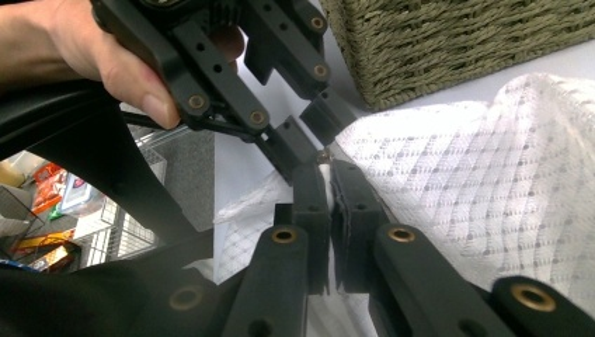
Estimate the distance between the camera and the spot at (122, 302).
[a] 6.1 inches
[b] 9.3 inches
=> b
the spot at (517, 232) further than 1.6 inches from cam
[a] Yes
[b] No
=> a
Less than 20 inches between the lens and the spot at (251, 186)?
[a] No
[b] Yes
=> b
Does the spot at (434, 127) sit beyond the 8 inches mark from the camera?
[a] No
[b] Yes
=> a
